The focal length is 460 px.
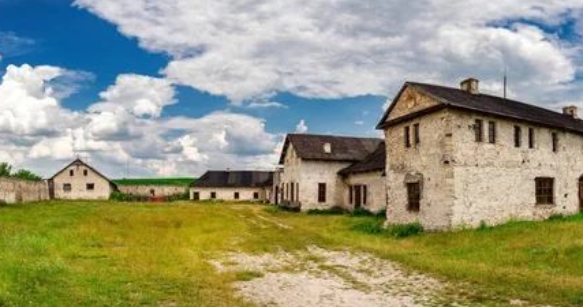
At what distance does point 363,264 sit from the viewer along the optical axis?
47.3ft

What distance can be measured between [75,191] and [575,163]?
5570 cm

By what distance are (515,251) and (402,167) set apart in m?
8.70

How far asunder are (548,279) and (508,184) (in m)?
11.0

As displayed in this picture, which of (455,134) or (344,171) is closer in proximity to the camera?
(455,134)

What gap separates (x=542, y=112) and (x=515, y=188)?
8027mm

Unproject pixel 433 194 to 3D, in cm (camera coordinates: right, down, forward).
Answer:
(636, 185, 2078)

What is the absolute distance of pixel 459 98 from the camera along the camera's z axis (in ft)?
70.1

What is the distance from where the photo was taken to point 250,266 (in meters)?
13.7

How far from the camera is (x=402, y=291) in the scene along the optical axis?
10.8 metres

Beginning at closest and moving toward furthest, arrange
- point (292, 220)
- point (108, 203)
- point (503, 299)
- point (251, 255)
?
1. point (503, 299)
2. point (251, 255)
3. point (292, 220)
4. point (108, 203)

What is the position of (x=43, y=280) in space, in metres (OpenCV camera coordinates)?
(-5.47, 2.80, 9.97)

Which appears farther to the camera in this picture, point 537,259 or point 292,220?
point 292,220

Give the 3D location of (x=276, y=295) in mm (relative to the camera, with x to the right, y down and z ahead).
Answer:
(-335, 3166, 10169)

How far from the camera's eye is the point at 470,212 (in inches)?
792

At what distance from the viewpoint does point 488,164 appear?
20810 millimetres

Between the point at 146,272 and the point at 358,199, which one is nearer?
the point at 146,272

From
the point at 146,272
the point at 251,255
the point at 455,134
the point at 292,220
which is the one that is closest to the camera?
the point at 146,272

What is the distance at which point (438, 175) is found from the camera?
20.4 m

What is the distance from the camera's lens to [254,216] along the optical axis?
33684 millimetres

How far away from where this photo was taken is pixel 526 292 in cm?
1022

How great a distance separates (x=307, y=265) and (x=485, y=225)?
1007 centimetres

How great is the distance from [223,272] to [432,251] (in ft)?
25.9
